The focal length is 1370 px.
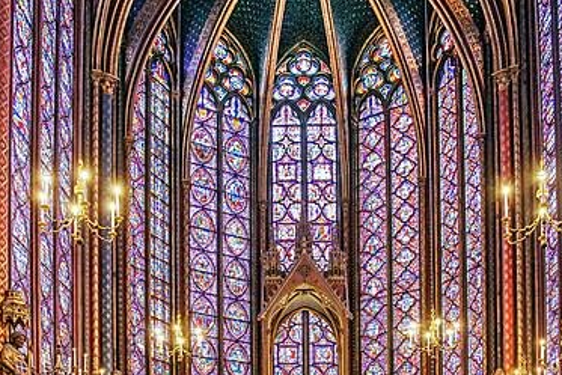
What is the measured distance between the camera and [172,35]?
4338 cm

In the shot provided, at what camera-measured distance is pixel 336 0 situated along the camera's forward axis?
4473cm

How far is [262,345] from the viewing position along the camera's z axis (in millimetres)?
40535

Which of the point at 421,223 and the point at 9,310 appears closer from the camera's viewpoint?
the point at 9,310

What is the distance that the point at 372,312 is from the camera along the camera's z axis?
145ft

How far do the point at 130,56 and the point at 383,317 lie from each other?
1208 cm

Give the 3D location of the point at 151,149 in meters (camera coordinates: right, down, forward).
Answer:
(-3.89, -1.13, 41.35)

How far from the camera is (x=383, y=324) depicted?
4381 centimetres

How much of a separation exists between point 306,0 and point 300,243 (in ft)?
29.1

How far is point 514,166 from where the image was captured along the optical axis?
34.0m

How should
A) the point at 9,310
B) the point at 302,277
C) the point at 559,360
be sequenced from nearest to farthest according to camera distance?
the point at 9,310 → the point at 559,360 → the point at 302,277

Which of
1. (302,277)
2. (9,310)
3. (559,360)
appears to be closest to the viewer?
(9,310)

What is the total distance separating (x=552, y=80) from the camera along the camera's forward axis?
1237 inches

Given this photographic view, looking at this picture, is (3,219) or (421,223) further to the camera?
(421,223)

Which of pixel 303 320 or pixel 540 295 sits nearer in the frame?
pixel 540 295

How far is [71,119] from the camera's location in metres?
33.0

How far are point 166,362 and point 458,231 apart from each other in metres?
9.61

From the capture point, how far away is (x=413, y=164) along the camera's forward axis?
4421cm

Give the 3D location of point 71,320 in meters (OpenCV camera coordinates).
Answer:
(-4.89, 3.09, 32.14)

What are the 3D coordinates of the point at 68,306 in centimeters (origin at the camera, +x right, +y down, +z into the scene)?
(-493, 276, 3194)

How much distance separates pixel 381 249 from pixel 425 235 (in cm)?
208

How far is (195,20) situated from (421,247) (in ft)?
33.1

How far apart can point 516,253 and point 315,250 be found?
40.2 feet
